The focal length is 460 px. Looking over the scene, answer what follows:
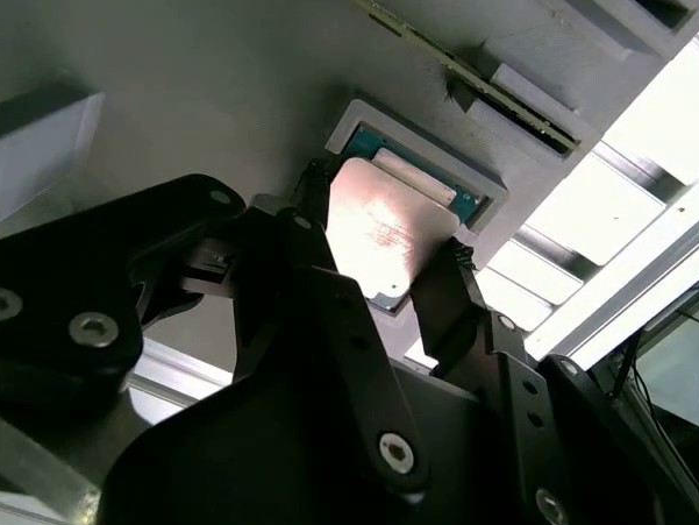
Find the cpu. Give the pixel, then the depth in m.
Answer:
[380, 221], 0.144 m

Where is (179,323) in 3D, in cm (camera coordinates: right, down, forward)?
(-7.1, 2.5, 19.4)

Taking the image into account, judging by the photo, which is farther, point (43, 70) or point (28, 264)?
point (43, 70)

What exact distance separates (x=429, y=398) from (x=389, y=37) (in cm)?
10.1

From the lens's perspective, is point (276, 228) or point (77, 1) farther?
point (77, 1)

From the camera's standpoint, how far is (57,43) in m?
0.136

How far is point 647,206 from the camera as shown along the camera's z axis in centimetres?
16.5

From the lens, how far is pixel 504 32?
0.129m

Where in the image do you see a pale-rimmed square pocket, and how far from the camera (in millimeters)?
[471, 190], 145 millimeters

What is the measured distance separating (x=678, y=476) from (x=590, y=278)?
1.027m

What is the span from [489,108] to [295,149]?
0.062 meters

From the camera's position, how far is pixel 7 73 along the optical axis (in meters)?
0.141

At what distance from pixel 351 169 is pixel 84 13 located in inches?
3.53

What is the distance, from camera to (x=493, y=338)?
10.8 cm

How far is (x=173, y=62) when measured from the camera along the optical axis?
137mm

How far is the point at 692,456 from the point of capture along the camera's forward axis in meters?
1.479

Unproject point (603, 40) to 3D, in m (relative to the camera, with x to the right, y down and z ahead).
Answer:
(0.072, -0.063, 0.129)

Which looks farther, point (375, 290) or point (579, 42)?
point (375, 290)

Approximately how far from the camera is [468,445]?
3.09 inches
